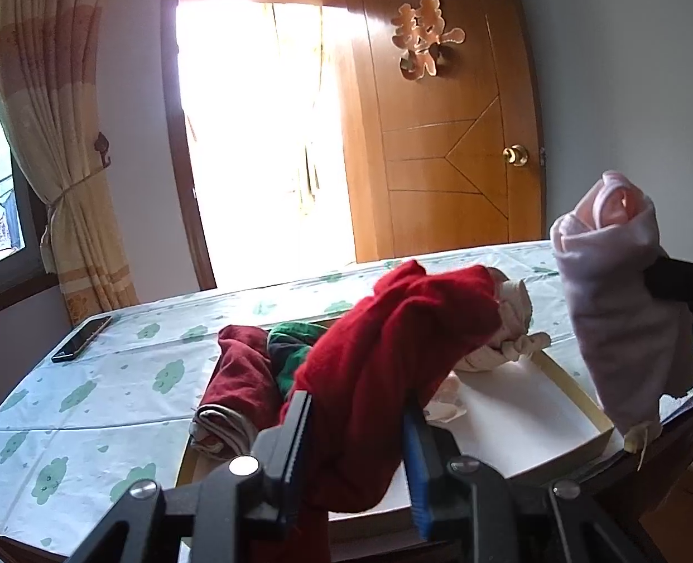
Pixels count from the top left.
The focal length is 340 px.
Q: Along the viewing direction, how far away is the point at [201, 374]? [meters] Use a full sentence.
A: The estimated depth of the point at [201, 374] from the camera is 0.35 m.
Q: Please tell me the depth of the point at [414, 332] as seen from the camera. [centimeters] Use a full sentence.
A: Measured from the camera, the point at [414, 332] is 12 cm away.
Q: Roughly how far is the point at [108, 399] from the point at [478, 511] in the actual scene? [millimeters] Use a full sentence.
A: The Euclidean distance from the point at [108, 399] to the point at [478, 511] measures 411 mm.
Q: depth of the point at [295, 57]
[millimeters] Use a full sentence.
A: Along the camera's viewing axis, the point at [295, 57] is 2148 mm out.
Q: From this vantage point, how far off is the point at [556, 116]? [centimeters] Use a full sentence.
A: Measured from the camera, the point at [556, 116] is 73 cm away.
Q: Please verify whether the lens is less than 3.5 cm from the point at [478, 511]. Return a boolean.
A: False
